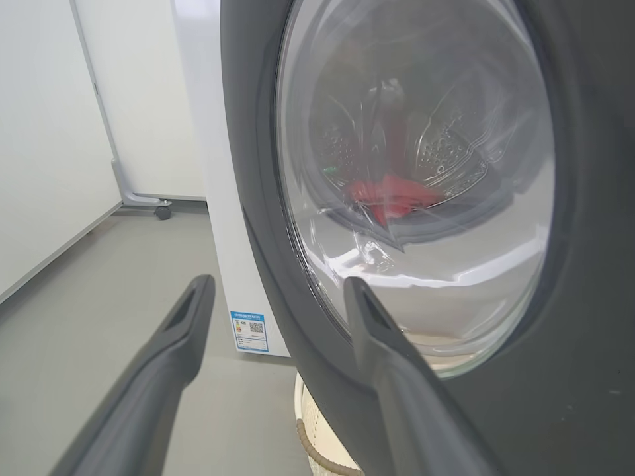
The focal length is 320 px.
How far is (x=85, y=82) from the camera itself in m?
0.915

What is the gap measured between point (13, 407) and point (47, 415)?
0.056 meters

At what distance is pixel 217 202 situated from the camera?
1.509 ft

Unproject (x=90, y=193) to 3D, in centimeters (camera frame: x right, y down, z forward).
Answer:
(-72.1, -14.4, 95.9)

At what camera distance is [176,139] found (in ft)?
3.291

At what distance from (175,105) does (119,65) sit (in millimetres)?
198

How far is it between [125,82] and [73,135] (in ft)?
0.728

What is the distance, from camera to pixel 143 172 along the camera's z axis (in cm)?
107.1

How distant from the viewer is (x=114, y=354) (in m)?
0.550

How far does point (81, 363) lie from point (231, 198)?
0.413 m

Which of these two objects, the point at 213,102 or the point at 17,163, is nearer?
the point at 213,102

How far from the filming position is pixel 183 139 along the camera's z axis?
1001 mm

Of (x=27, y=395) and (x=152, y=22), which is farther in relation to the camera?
(x=152, y=22)

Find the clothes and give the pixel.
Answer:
(391,194)

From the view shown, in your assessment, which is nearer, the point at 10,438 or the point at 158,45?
the point at 10,438

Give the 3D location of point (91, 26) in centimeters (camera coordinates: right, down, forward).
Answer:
(-64.5, -61.0, 86.5)

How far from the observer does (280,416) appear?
521 mm

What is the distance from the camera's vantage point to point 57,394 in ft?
1.513
